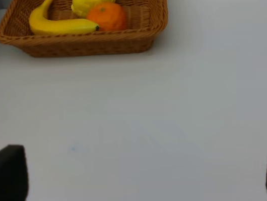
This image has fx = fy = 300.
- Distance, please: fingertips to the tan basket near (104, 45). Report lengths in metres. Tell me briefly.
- 0.427 m in a straight line.
